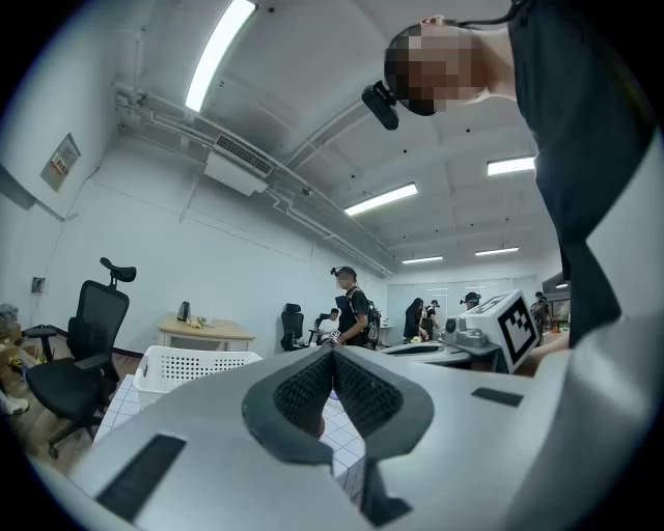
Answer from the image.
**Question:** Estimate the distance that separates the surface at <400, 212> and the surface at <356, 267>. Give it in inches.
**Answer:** 84 in

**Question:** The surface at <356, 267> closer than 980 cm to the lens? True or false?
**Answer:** true

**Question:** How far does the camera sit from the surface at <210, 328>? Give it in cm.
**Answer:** 146 cm or so.

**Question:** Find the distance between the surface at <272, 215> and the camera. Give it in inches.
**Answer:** Roughly 119 in from the viewpoint.

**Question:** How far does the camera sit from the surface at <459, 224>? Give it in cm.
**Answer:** Somewhere near 363 cm.

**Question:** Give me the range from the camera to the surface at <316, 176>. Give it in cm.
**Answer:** I'd say 292 cm.

